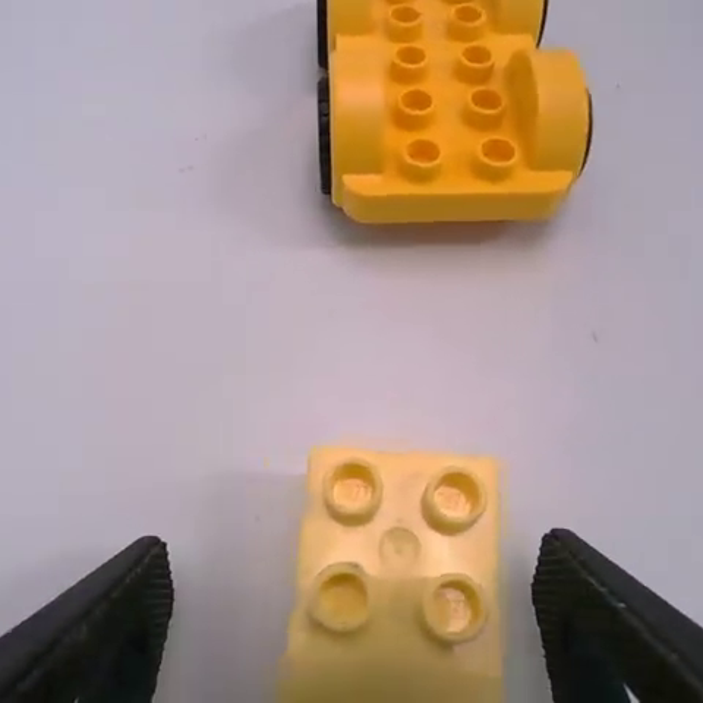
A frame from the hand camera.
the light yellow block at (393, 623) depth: 8.0 centimeters
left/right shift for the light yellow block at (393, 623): right: 0.5 centimeters
